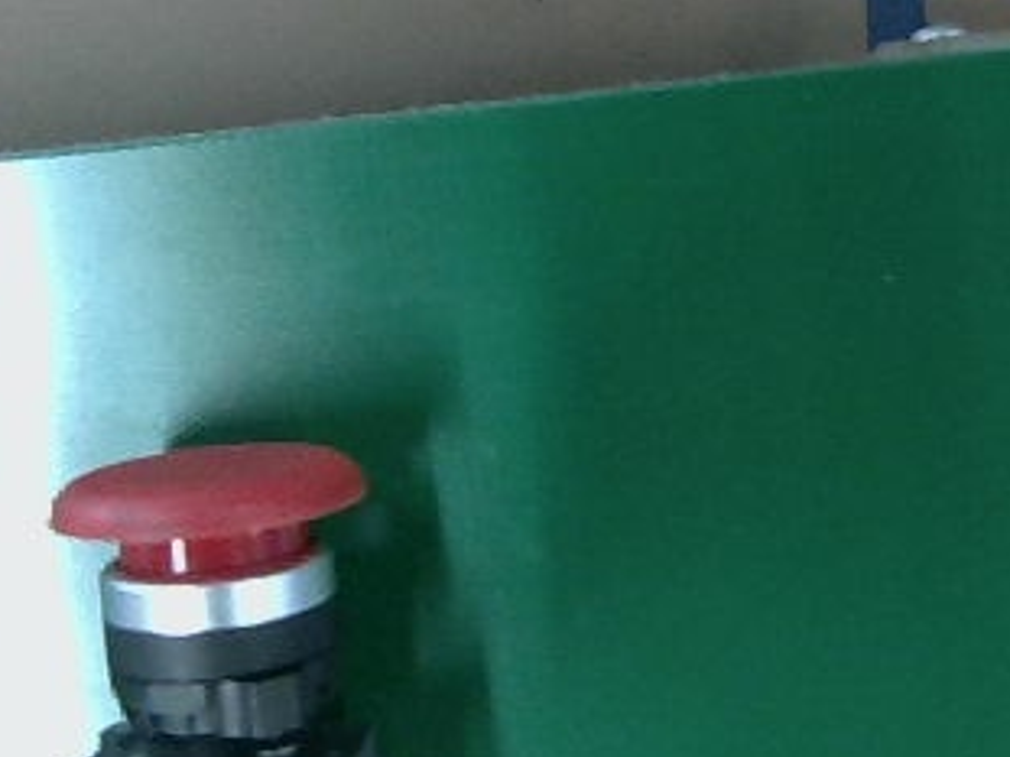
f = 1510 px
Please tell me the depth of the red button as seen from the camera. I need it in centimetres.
Approx. 18.9cm
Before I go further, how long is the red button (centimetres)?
Approx. 3.7cm
